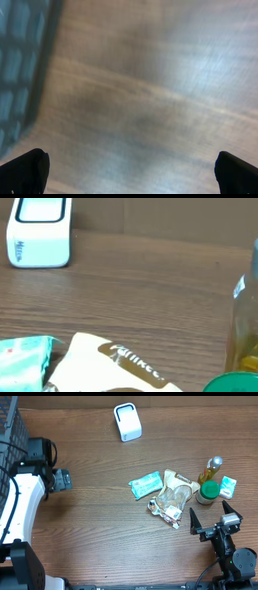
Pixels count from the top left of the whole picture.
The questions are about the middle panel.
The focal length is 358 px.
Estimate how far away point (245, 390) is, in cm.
22.2
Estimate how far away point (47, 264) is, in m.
0.522
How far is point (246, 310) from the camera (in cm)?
24.5
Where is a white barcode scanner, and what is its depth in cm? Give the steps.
Location: (41, 227)
Edges: (7, 227), (70, 227)
Span in the image = 70 - 7 = 63 px
True span ≈ 9.0 cm
Distance from the camera = focal length * true span / span in the image = 358 * 9.0 / 63 = 51.1 cm
